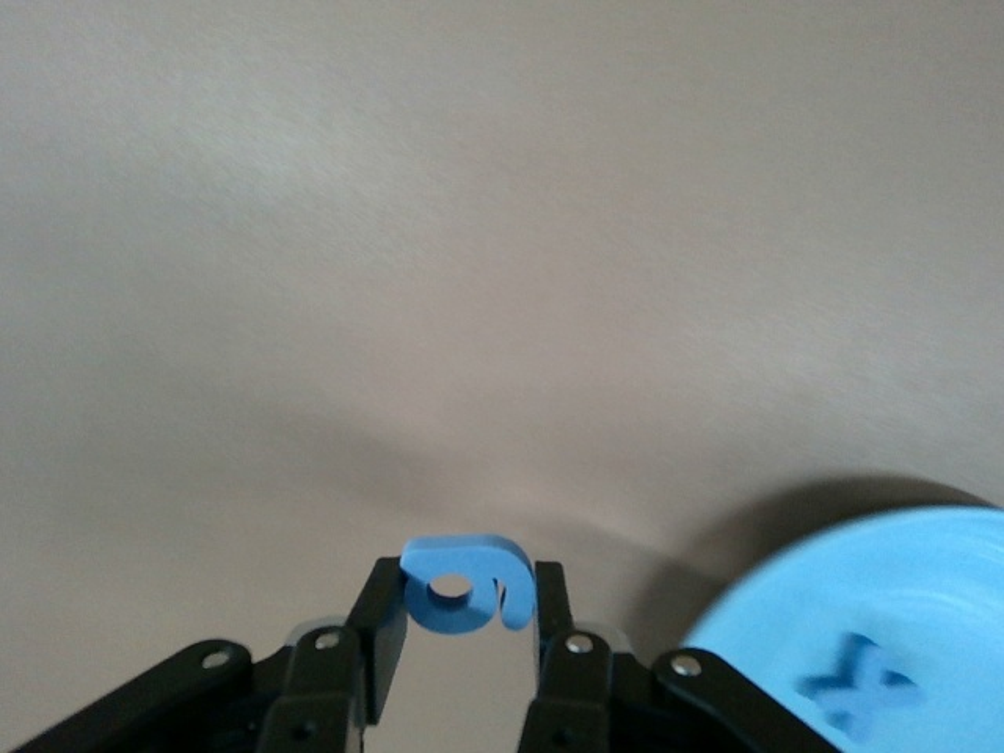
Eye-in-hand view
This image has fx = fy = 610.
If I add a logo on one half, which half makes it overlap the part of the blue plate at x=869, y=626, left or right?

Right.

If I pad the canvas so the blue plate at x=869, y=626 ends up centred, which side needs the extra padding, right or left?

Right.

